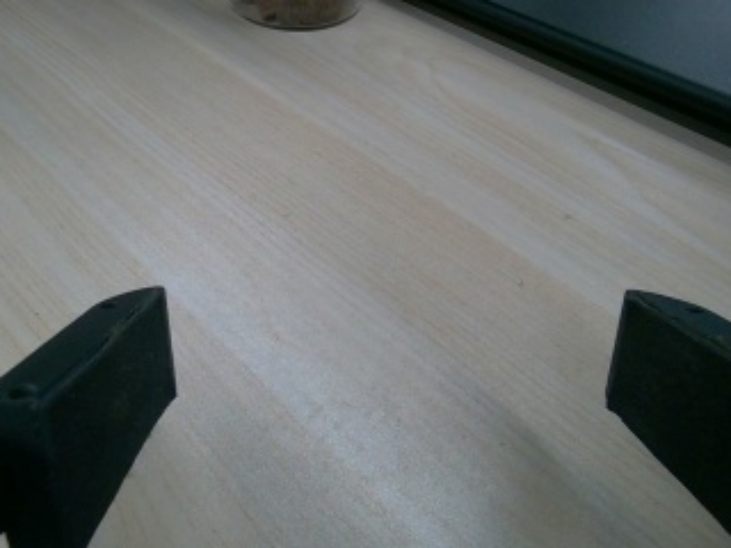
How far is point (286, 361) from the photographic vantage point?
0.12 meters

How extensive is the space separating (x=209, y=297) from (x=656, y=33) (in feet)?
0.75

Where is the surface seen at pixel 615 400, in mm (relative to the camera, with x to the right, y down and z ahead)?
(52, 26, 105)

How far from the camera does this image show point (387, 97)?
194 mm

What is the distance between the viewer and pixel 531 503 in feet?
0.35

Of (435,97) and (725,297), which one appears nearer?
(725,297)

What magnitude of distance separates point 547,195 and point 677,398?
101 mm

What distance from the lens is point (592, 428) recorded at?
119 mm

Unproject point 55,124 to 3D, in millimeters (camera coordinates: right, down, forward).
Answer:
(-108, -52, 168)

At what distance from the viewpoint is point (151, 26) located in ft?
0.70

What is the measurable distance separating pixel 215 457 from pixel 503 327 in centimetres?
7.9

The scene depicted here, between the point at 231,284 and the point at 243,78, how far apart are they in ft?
0.33

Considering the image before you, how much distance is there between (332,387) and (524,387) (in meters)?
0.05

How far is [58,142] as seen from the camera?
0.16 m

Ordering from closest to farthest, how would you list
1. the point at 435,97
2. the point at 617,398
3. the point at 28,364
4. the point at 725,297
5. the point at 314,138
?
the point at 28,364, the point at 617,398, the point at 725,297, the point at 314,138, the point at 435,97

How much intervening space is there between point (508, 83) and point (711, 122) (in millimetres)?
77

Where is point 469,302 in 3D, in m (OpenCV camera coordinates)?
(0.028, 0.008, 0.138)

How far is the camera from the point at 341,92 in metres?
0.19

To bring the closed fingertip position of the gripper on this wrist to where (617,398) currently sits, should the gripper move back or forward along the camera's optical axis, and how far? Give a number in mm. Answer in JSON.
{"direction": "back", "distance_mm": 17}

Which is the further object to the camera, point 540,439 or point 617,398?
point 540,439

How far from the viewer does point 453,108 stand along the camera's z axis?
0.632ft

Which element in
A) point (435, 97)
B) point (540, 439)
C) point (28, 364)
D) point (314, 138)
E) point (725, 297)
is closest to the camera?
point (28, 364)

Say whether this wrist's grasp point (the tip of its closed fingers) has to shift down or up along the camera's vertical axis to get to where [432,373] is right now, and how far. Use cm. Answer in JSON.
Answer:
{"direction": "down", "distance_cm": 1.8}

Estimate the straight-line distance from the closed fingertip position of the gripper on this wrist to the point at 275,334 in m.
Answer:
0.03

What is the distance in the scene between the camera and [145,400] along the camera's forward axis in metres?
0.08

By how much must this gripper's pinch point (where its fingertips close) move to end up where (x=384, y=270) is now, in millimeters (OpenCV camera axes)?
(2, -8, 29)

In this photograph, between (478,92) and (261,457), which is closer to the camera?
(261,457)
